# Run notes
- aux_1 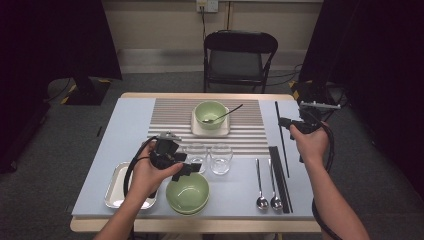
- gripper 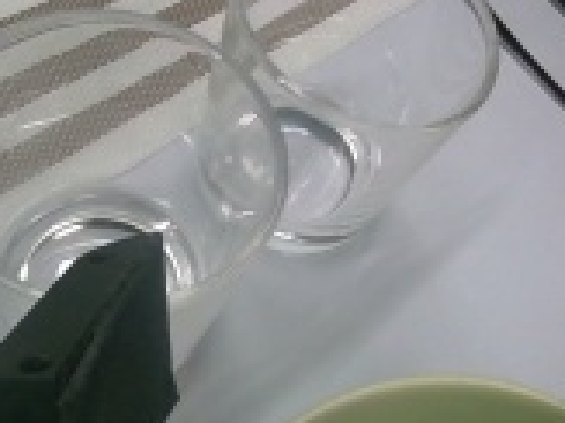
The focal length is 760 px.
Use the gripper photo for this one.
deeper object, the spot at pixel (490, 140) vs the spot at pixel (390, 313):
spot at pixel (490, 140)
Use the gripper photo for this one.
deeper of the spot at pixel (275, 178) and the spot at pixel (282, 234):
spot at pixel (282, 234)
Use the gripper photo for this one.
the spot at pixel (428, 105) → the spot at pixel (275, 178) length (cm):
10.1
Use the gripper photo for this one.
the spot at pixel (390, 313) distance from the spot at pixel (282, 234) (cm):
4.6
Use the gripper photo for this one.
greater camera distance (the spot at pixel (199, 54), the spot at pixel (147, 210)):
spot at pixel (147, 210)
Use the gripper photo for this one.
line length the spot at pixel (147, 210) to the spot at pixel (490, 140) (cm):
14.2
